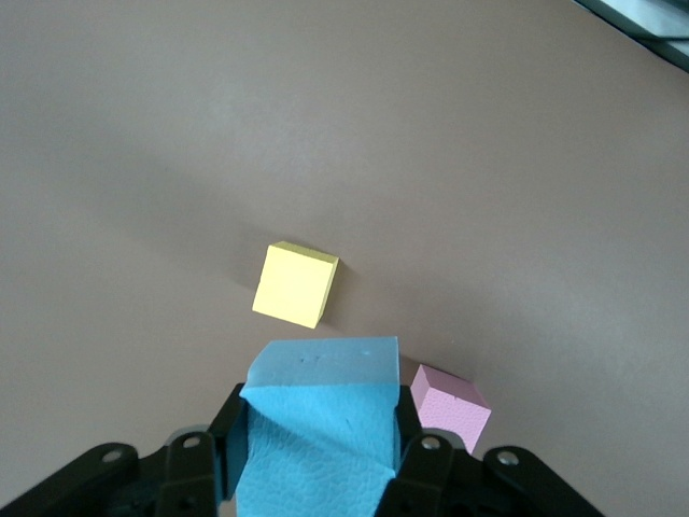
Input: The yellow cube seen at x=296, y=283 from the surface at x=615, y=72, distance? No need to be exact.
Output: Best guess: 14 inches.
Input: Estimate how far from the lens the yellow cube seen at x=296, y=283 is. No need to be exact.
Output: 15 inches from the camera.
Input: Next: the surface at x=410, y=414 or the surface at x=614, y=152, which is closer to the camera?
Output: the surface at x=410, y=414
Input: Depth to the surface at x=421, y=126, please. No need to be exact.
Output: The surface at x=421, y=126 sits about 16 inches away.
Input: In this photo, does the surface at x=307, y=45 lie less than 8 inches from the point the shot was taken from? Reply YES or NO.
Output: NO.
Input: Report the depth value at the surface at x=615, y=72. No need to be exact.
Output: The surface at x=615, y=72 sits about 16 inches away.
